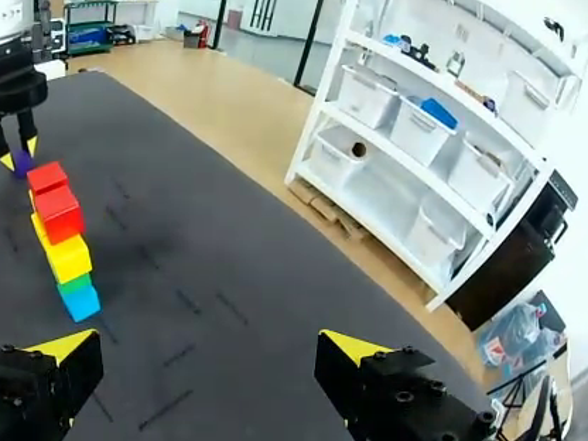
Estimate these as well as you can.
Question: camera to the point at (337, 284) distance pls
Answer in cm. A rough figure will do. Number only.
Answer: 37

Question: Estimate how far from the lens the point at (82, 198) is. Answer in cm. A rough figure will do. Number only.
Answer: 32

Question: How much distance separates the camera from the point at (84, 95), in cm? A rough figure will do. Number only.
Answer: 50

